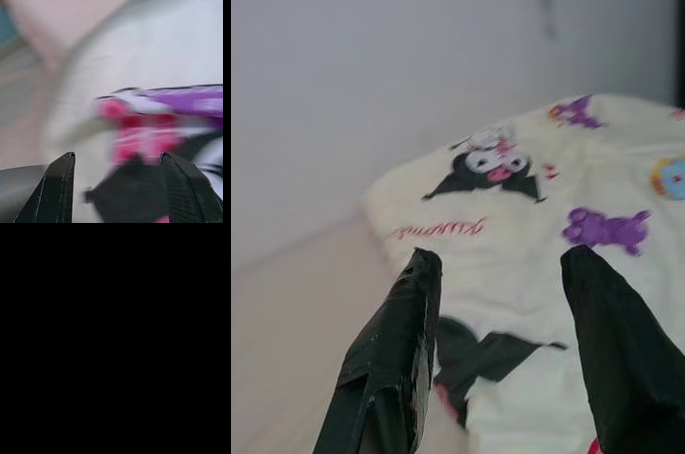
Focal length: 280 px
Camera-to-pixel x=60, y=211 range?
2.9 inches.
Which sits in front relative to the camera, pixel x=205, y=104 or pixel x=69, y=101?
Pixel x=205, y=104.
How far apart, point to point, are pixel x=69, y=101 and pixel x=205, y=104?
6.1 inches.
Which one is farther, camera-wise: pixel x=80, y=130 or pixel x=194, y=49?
Pixel x=80, y=130.
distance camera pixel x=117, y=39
11.3 inches.
